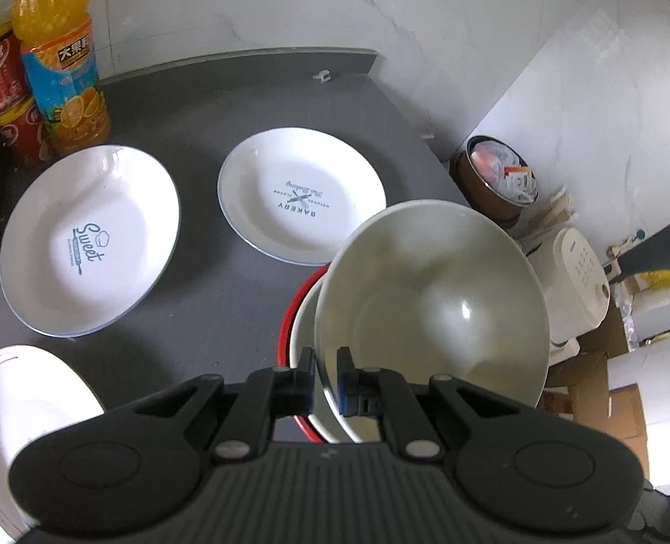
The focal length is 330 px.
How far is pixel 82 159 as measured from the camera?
254 mm

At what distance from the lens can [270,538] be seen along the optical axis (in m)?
0.035

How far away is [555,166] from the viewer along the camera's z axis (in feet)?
2.441

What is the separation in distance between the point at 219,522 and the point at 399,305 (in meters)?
0.189

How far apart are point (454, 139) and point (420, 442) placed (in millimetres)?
1077

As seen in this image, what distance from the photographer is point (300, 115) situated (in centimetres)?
41.2

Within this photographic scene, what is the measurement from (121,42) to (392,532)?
47.3 centimetres

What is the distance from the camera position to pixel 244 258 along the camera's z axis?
305 millimetres

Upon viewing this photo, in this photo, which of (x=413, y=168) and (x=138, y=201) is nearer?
(x=138, y=201)

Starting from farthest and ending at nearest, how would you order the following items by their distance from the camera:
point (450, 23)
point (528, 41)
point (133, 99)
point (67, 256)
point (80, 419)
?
point (528, 41)
point (450, 23)
point (133, 99)
point (67, 256)
point (80, 419)

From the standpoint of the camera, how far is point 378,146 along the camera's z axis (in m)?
0.432

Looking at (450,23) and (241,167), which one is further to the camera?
(450,23)

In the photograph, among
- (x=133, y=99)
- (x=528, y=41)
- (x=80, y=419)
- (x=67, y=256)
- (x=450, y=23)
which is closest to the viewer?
(x=80, y=419)

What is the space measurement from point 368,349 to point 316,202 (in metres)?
0.200

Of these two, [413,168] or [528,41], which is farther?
[528,41]

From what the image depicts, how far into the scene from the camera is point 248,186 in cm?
32.4

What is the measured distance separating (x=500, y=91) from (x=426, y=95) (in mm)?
320

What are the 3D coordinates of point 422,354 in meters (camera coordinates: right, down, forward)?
(0.060, 0.056, 0.212)

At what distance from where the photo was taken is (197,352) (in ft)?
0.844

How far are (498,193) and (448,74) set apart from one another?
306 millimetres

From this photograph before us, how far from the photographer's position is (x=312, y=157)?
36.4 cm

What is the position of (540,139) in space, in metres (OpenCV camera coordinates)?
(0.604, -0.388, 0.753)

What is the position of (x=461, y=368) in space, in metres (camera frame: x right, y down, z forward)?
(0.089, 0.067, 0.208)
